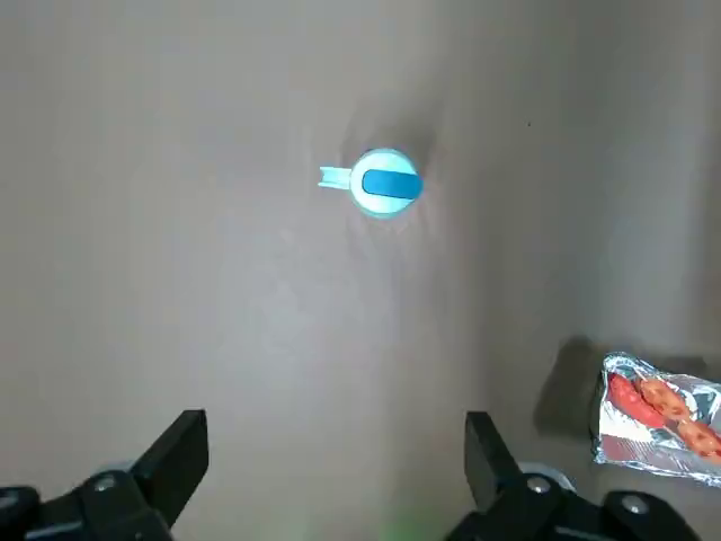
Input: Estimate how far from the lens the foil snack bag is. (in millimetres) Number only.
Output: 604
